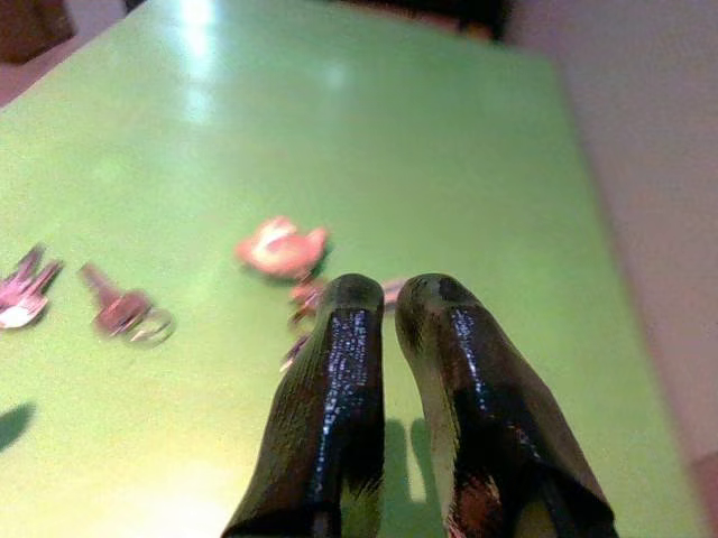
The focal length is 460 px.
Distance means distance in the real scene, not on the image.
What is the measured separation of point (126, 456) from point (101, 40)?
371 mm

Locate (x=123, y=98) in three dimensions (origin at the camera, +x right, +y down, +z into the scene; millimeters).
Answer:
(-182, -130, 349)

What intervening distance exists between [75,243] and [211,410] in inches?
5.12

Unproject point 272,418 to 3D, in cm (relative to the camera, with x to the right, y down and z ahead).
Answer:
(-1.3, 2.2, 6.6)

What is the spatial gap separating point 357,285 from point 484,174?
0.294 m

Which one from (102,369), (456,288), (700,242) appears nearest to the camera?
(456,288)

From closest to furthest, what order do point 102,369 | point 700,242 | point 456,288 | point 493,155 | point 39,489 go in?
point 456,288 < point 39,489 < point 102,369 < point 700,242 < point 493,155

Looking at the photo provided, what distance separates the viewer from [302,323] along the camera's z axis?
0.241 metres

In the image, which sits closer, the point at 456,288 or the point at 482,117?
the point at 456,288

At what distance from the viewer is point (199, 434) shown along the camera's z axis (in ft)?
0.650

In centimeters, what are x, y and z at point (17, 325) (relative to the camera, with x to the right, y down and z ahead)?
(-16.4, 2.9, 21.7)

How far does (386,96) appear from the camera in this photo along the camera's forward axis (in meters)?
0.411

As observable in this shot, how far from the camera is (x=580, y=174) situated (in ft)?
1.240

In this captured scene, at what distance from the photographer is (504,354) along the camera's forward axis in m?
0.069

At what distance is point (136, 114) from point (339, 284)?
0.317 meters

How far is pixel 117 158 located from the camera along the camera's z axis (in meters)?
0.304

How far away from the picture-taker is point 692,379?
0.808ft

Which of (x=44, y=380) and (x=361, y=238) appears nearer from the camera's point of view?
(x=44, y=380)

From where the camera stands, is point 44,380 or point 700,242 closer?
point 44,380

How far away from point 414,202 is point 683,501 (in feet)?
0.720

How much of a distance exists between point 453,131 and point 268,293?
232 mm

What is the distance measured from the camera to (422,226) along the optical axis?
30.4 centimetres

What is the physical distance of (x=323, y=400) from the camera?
6.2cm
